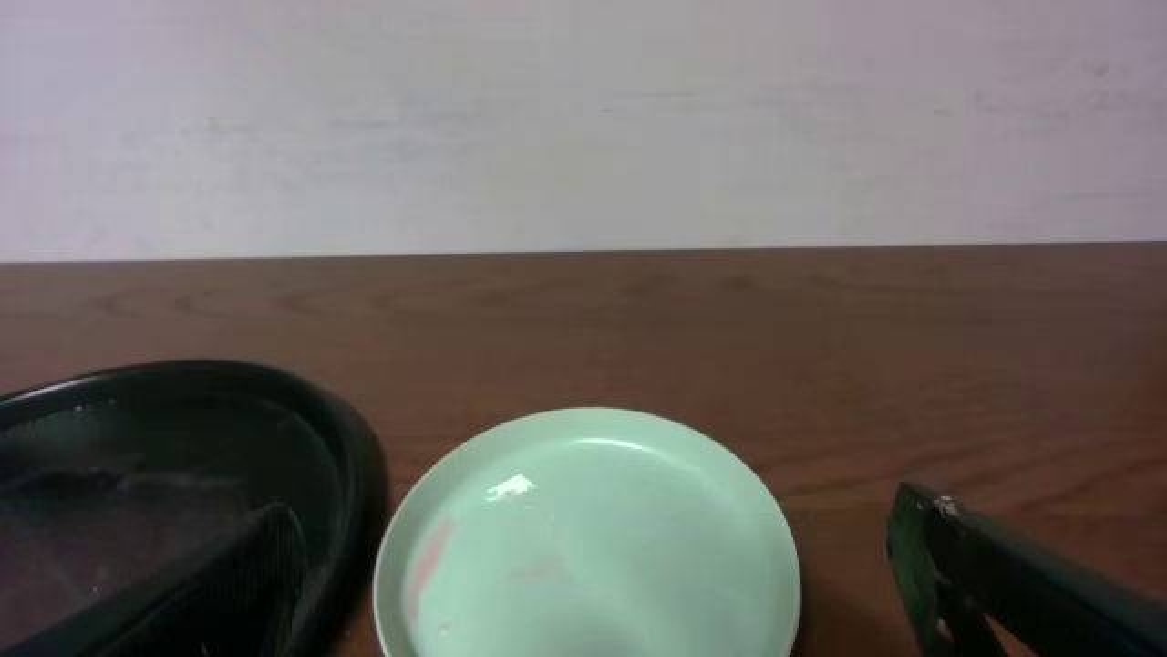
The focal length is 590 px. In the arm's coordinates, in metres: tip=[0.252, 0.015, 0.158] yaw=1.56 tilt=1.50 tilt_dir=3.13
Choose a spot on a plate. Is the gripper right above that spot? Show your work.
Plate: pixel (588, 537)
Spot straight below the gripper: below the image
Offset right in the image ≈ -0.005 m
Offset up in the image ≈ 0.141 m
Image right, in the arm's axes = (cos(yaw), sin(yaw)) = (cos(1.56), sin(1.56)) = (0.011, 1.000)
Image up, in the arm's axes = (-sin(yaw), cos(yaw)) = (-1.000, 0.011)
Move = offset right * image right + offset up * image up = -0.005 * (0.011, 1.000) + 0.141 * (-1.000, 0.011) = (-0.141, -0.003) m
New position = tip + move = (0.252, 0.015) + (-0.141, -0.003) = (0.111, 0.012) m
Length of the move = sqrt((-0.141)^2 + (-0.003)^2) = 0.141 m
Lined up (within 0.02 m)? 0.141 >= 0.02, so no
